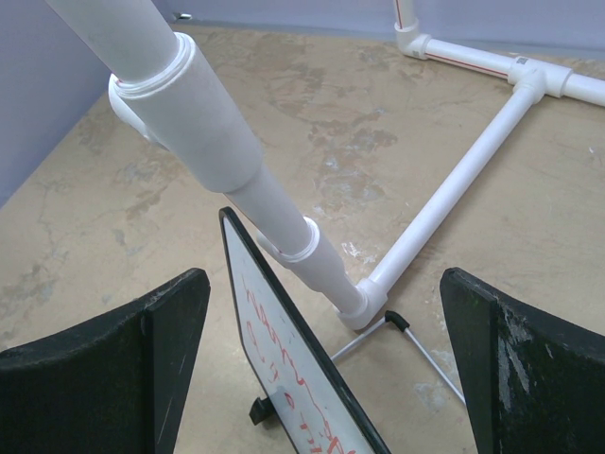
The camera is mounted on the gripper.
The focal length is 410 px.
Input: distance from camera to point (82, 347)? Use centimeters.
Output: Approximately 8.0 cm.
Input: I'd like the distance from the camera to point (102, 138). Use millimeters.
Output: I'd say 736 mm.
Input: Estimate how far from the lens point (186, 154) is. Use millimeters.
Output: It's about 169 mm away.
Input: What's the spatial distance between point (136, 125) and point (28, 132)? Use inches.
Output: About 28.2 in apart.
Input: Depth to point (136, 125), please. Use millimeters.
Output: That's 175 mm.
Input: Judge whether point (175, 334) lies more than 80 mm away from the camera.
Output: yes
